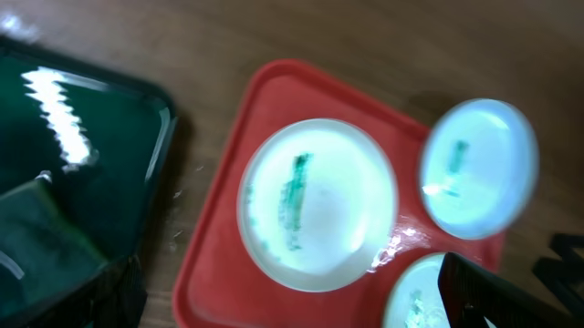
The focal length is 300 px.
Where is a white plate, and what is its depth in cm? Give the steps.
Position in the image: (313, 249)
Edges: (318, 119), (318, 291)
Span in pixels = 291 - 119 = 172 px
Real span ≈ 18.8 cm
Distance from the camera = focal length × real span / span in pixels = 300 × 18.8 / 172 = 32.8 cm
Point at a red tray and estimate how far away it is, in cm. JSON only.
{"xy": [228, 296], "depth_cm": 30.4}
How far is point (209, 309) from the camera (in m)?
0.297
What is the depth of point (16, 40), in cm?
24.9
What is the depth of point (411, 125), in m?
0.373
